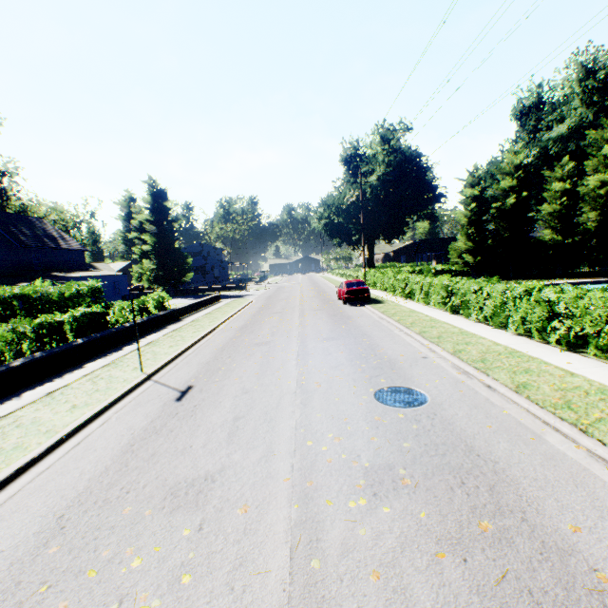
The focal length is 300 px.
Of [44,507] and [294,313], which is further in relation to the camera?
[294,313]

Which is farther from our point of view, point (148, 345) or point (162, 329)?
point (162, 329)

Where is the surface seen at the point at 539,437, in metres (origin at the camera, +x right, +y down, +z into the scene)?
(3.79, 2.15, 4.89)

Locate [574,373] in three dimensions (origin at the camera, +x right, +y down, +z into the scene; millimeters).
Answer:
(6196, 1601, 6969)

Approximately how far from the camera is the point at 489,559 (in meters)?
2.99

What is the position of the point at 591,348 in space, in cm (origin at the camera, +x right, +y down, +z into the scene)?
(746, 115, 789)

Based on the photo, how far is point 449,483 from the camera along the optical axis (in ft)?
13.2

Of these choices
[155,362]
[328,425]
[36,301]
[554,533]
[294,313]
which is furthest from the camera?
[294,313]

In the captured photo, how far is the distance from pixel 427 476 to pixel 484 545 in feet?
3.48

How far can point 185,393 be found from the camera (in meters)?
7.64

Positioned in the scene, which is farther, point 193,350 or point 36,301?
point 36,301

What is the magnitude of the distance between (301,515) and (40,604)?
2.59 metres

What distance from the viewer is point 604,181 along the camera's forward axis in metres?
32.3

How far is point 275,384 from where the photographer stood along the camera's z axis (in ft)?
25.7

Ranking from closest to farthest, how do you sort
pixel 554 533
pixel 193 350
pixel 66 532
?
pixel 554 533, pixel 66 532, pixel 193 350

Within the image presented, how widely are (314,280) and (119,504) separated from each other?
53.5m

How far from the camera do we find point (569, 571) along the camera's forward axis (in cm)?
283

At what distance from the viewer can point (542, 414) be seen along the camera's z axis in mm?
5355

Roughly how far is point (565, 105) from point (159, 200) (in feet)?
177

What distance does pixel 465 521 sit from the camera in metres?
3.44

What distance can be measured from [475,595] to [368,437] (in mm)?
2557

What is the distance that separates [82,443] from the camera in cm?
567

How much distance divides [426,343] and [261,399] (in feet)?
20.3
